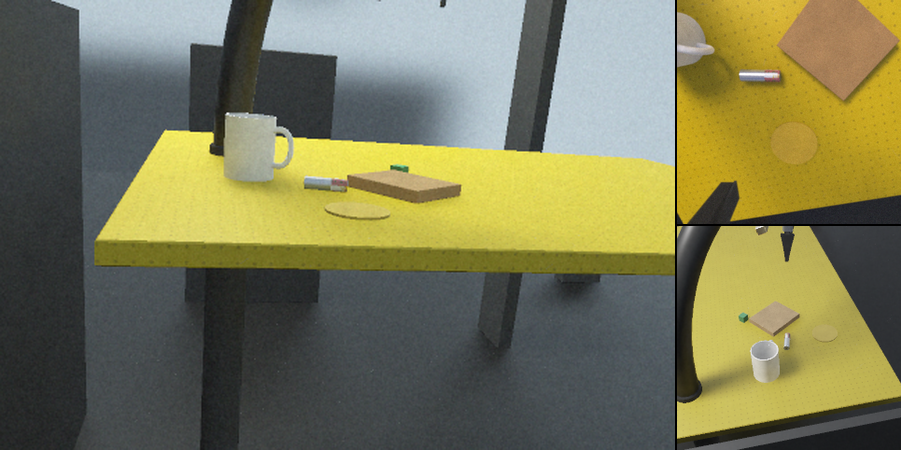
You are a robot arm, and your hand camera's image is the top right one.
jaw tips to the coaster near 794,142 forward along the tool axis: 29 cm
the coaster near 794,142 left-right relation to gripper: Left
